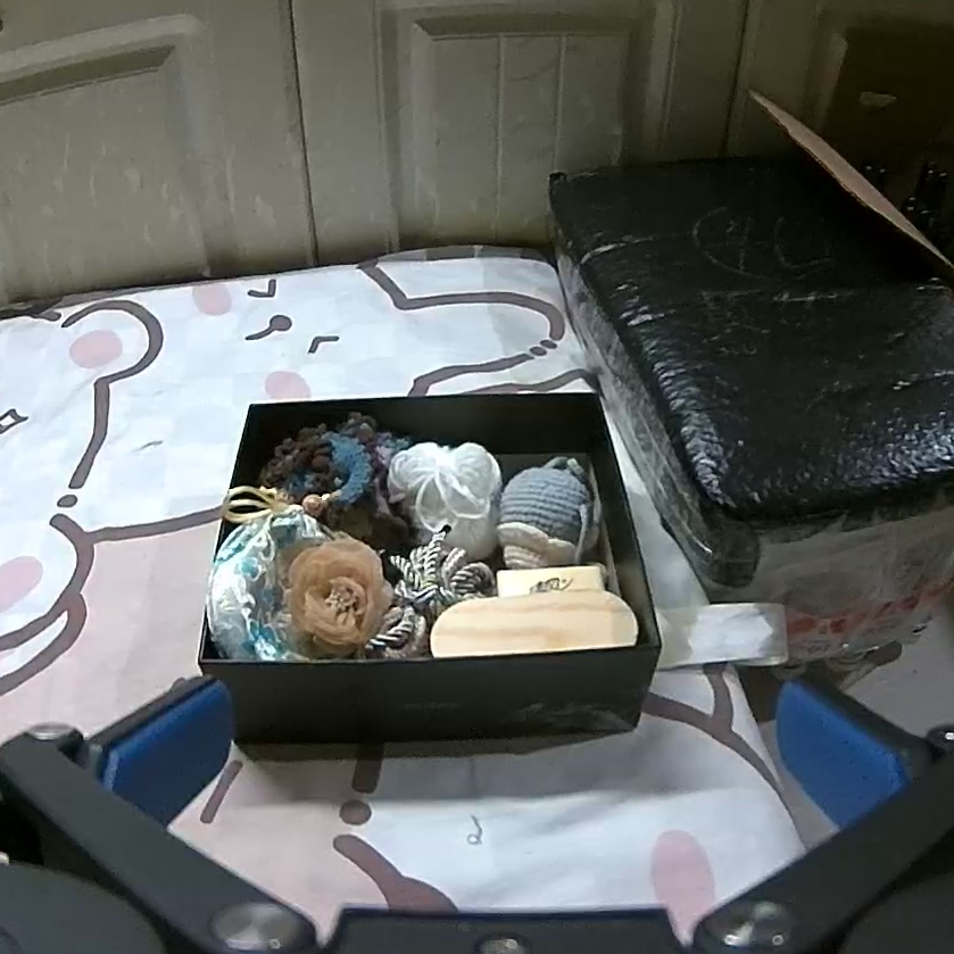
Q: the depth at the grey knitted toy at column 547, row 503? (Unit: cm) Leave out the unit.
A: 41.4
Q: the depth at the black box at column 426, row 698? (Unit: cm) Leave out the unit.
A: 32.9
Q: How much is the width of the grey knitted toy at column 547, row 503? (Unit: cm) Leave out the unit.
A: 5.4
